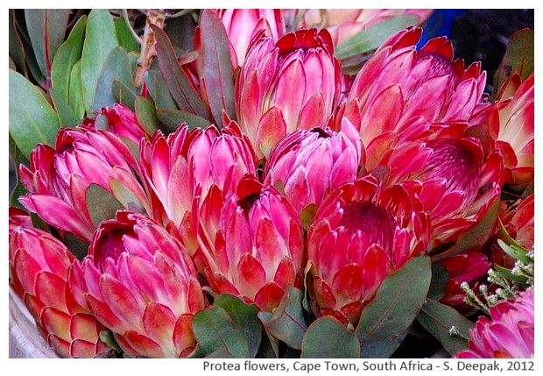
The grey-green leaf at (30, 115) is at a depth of 874 millimeters.
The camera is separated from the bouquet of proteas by 736 millimeters.
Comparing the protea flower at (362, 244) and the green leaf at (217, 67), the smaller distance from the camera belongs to the protea flower.
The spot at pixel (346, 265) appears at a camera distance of 705 millimeters.
